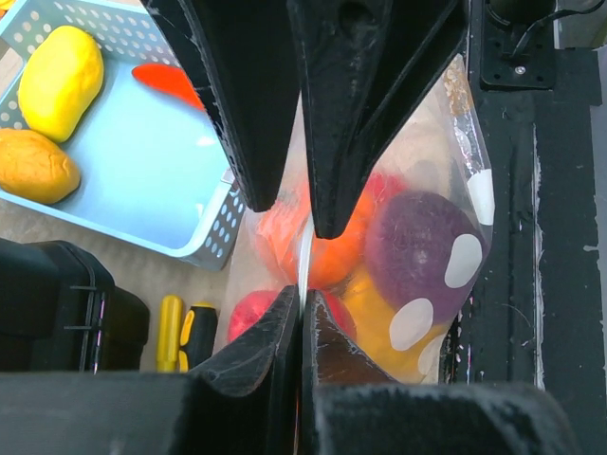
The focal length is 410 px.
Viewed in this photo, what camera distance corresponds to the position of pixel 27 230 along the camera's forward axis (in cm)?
42.5

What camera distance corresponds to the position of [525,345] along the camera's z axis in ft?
1.030

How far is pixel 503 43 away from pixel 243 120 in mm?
396

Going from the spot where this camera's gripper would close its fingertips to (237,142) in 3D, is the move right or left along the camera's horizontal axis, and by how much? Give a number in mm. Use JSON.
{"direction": "left", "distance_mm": 20}

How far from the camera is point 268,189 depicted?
14.2cm

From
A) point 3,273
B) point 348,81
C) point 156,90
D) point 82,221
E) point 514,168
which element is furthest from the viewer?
point 156,90

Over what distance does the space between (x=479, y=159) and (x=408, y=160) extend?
0.128 feet

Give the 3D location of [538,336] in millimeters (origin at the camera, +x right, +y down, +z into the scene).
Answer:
(187, 87, 313)

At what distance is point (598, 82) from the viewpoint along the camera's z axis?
380mm

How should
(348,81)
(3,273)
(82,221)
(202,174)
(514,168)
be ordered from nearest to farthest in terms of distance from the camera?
(348,81), (3,273), (82,221), (514,168), (202,174)

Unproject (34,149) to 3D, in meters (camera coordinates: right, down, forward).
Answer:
(-0.252, -0.073, 0.395)

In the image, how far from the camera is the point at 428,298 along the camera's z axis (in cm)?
20.0

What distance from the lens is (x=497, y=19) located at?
0.409 m

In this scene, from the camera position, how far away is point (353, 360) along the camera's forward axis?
0.082 m

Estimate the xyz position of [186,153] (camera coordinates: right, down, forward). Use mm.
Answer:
(-119, -76, 425)

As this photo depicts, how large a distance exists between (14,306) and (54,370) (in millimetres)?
45

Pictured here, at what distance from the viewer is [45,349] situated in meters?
0.241

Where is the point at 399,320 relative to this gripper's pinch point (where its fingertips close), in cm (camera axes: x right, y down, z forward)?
(4.7, 2.1, 5.0)

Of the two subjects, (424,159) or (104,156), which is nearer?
(424,159)

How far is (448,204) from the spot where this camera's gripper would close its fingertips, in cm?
9.6

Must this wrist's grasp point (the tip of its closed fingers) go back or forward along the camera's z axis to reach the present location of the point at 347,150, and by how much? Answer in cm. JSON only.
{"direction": "back", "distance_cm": 4.1}

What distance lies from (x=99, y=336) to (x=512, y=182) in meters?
0.351

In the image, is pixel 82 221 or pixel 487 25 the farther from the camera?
pixel 487 25

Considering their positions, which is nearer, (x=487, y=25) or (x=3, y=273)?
(x=3, y=273)

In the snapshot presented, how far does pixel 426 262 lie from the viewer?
199mm

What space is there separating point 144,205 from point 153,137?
7.7 centimetres

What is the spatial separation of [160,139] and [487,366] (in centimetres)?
37.6
